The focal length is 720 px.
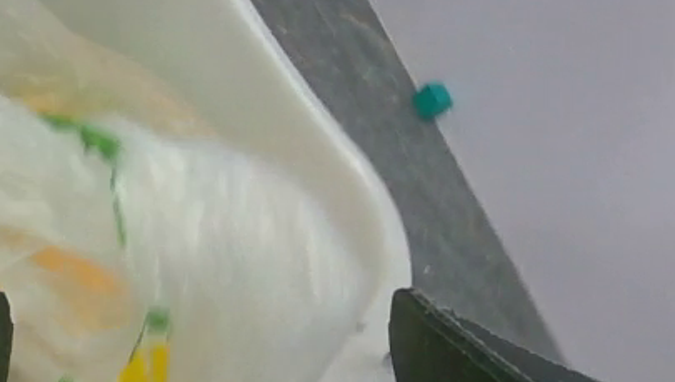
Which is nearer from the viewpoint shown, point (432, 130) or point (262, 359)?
point (262, 359)

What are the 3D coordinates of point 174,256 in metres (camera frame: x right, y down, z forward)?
(-0.047, 0.019, 0.202)

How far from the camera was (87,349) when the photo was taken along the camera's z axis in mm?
203

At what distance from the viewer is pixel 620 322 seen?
66.2cm

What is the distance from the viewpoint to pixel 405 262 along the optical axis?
14.74 inches

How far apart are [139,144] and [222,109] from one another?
0.228 meters

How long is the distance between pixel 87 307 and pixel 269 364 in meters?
0.062

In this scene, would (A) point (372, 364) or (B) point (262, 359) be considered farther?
(A) point (372, 364)

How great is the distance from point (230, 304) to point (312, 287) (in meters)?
0.027

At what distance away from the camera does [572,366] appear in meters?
0.692

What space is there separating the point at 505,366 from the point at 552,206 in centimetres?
61.4

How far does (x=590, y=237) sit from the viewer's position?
673mm

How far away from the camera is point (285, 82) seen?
40.7 centimetres

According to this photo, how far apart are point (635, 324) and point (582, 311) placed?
0.045m

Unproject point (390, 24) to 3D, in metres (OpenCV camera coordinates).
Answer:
(0.052, -0.175, 0.790)

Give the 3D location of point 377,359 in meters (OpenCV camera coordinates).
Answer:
(0.017, 0.076, 0.327)

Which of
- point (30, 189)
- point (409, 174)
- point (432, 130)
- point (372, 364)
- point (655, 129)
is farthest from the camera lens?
point (432, 130)

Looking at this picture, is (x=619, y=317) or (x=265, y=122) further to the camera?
(x=619, y=317)

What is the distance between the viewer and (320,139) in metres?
0.404

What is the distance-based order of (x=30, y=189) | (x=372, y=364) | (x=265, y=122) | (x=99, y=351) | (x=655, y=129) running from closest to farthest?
(x=30, y=189) < (x=99, y=351) < (x=372, y=364) < (x=265, y=122) < (x=655, y=129)

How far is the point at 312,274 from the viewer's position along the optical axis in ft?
0.749

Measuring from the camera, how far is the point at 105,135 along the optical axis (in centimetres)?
19.5

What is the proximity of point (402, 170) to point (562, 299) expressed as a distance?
186 mm
